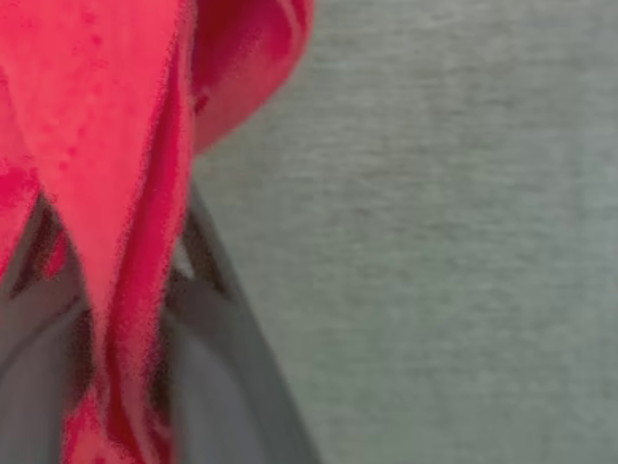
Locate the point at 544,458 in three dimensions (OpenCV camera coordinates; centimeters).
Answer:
(3.9, 3.8, 15.2)

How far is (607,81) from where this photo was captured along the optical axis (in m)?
0.142

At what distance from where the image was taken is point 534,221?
0.477ft

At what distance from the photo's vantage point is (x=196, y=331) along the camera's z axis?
77 mm

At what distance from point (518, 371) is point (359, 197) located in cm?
4.0

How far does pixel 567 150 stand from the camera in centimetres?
14.4

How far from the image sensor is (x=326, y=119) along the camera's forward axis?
0.141 metres

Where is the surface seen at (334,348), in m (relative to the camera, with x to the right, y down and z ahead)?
(0.004, 0.021, 0.148)

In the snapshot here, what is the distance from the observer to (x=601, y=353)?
14.9 centimetres

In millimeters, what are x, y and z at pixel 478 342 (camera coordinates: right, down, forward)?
(28, 18, 149)

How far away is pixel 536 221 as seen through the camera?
0.145 meters

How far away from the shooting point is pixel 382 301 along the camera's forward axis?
14.7 centimetres

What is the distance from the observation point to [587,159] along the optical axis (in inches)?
5.67
